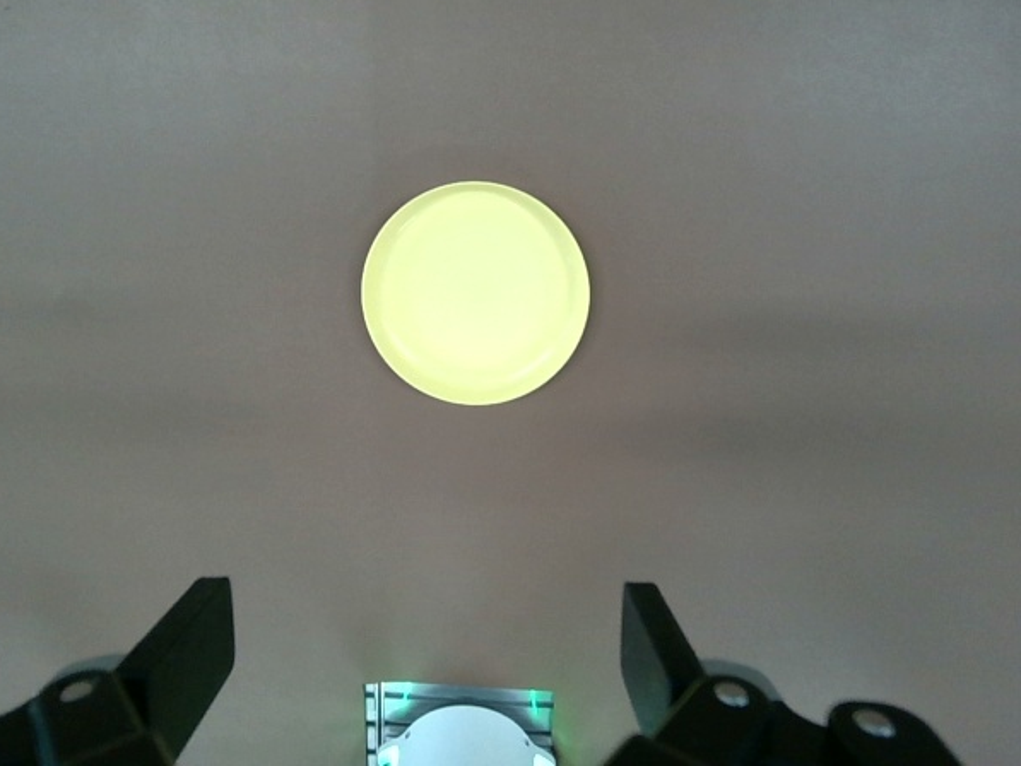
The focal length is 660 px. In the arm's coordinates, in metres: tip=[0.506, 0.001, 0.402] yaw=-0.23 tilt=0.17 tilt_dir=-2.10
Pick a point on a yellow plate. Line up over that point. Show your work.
Yellow plate: pixel (476, 294)
Where the gripper would land: (484, 296)
Error right in the picture ≈ -0.007 m
Error up in the picture ≈ 0.002 m
Picture right, in the arm's axes = (cos(yaw), sin(yaw)) = (cos(-0.23), sin(-0.23)) = (0.974, -0.228)
Picture up, in the arm's axes = (-sin(yaw), cos(yaw)) = (0.228, 0.974)
Move = error right · picture right + error up · picture up = -0.007 · (0.974, -0.228) + 0.002 · (0.228, 0.974) = (-0.006, 0.004) m
Target = tip + move = (0.506, 0.001) + (-0.006, 0.004) = (0.500, 0.005) m
Distance to move = √((-0.006)² + 0.004²) = 0.007 m
Already lined up (within 0.02 m)? 0.007 < 0.02, so yes
